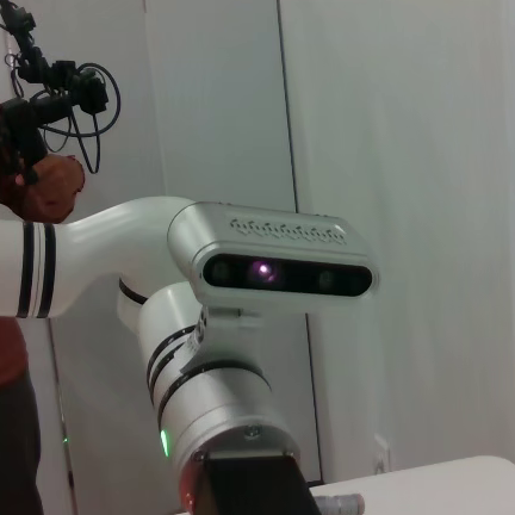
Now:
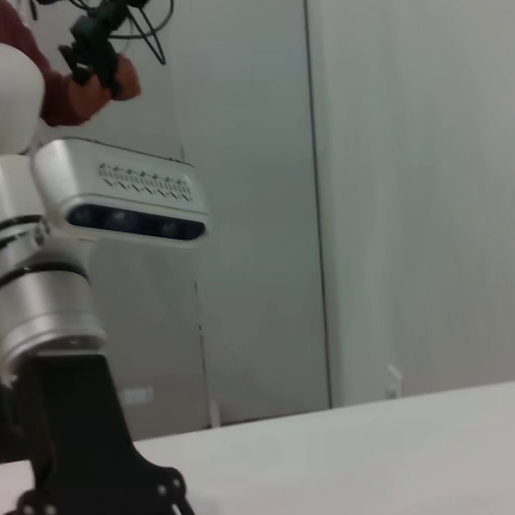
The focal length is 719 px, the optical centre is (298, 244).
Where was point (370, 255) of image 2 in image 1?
[352, 327]
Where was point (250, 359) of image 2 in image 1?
hidden
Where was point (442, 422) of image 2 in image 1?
[412, 495]
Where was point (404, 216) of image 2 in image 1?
[382, 290]
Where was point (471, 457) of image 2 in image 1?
out of view
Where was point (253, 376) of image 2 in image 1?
hidden
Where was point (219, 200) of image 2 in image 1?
hidden
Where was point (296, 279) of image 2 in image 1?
[284, 351]
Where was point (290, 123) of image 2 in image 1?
[273, 202]
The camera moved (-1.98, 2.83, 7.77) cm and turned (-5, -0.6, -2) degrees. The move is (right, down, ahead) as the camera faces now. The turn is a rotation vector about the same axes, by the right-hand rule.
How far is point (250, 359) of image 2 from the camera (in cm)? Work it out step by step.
In image 1: hidden, so can't triangulate
Depth by eye ≈ 206.7 cm
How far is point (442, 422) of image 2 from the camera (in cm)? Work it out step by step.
In image 1: (412, 495)
Lens distortion: small
With the camera's turn undone = (412, 495) rotated by (5, 0.6, 2) degrees = (409, 431)
Disparity in x = 409 - 442 = -33 px
Pixels from centre = 409 - 298 = 111 px
Depth = (focal length * move right - pixels from centre * move ahead) / disparity = (719 * (-1.98) - 111 * 7.77) / (-33) = (-1423.62 - 862.47) / (-33) = -2286.09 / (-33) = 69.3 cm
